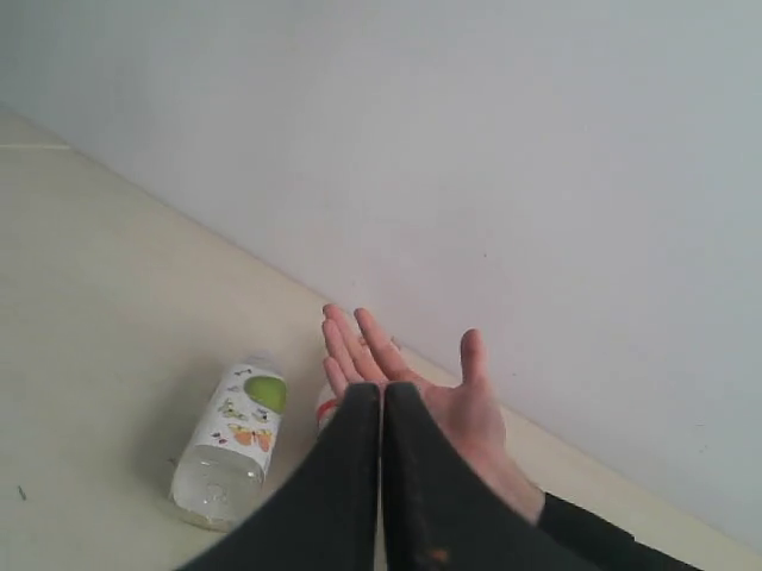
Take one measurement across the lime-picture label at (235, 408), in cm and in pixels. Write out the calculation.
Physical size ~ 5.7 cm
Opposite edges: (211, 400), (278, 425)
Size in pixels = sqrt((278 - 211)**2 + (425 - 400)**2) = 72 px
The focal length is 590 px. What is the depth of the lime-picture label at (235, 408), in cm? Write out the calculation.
Depth = focal length * physical size / size in pixels = 590 * 5.7 / 72 = 46.7 cm
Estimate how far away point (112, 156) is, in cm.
98.0
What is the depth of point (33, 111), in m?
1.047
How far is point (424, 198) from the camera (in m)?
0.737
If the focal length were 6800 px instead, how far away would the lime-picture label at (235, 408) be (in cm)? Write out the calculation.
Depth = focal length * physical size / size in pixels = 6800 * 5.7 / 72 = 538.3 cm
